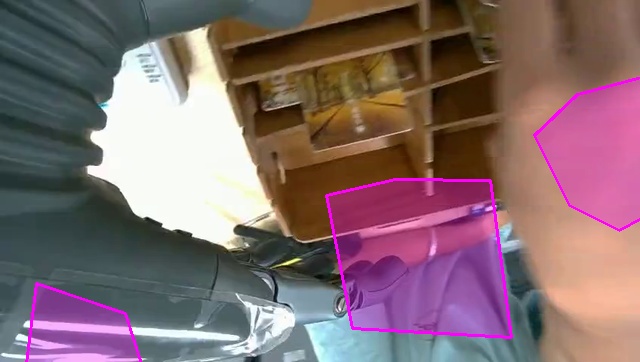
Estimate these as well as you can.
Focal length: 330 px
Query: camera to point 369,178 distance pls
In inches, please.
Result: 10.4
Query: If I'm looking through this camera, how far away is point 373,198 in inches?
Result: 10.1
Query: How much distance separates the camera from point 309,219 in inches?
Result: 10.5
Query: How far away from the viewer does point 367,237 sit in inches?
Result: 22.8
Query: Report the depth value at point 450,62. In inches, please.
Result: 6.6
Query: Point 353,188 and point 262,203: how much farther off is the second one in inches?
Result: 6.8
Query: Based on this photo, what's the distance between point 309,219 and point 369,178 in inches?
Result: 2.3
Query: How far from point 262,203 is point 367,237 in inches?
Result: 8.9
